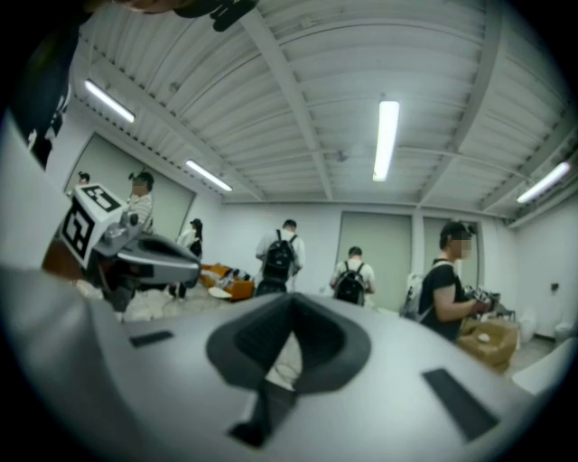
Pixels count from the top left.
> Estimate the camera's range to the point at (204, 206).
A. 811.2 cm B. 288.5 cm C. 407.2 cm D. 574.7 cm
C
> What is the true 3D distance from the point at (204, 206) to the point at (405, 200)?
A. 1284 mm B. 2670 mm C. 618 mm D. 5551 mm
D
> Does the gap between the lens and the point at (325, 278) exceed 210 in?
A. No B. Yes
A
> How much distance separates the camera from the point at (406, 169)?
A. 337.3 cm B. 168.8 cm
B
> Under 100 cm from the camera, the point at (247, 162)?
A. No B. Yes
A
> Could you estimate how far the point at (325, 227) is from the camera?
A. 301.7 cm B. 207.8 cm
A
